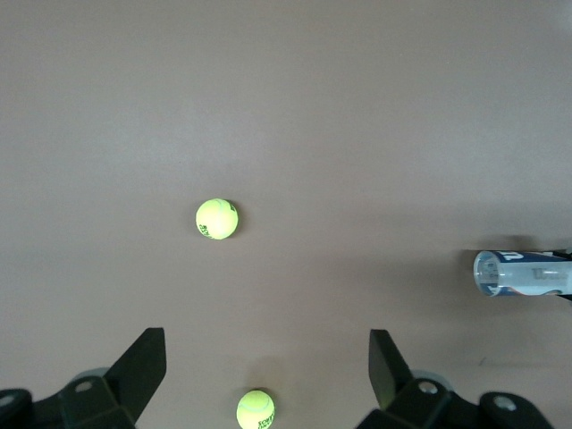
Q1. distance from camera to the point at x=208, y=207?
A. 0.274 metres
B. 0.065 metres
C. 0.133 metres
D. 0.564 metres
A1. D.

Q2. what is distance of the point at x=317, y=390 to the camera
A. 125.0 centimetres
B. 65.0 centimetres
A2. B.

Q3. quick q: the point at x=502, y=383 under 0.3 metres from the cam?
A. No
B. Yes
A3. A.

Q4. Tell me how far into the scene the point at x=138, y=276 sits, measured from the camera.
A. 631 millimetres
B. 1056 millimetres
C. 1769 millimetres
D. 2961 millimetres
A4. A.

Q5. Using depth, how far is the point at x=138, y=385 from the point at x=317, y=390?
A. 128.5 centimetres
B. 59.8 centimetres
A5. B.

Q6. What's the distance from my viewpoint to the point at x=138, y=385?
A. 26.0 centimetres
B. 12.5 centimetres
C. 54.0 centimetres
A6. B.

